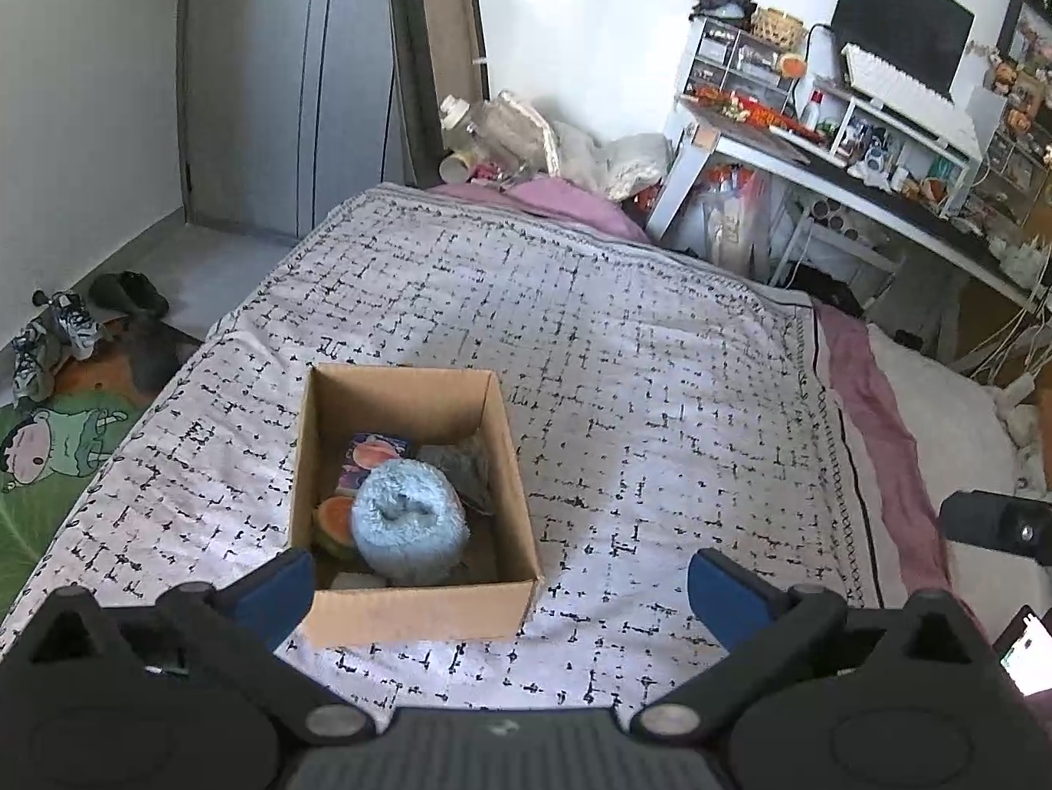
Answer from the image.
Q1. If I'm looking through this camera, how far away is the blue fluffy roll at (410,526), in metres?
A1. 0.366 metres

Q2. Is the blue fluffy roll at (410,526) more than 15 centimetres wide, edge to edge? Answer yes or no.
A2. no

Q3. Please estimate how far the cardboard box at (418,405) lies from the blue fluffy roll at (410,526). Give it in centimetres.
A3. 13.7 centimetres

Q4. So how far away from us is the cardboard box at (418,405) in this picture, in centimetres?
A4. 47.6 centimetres

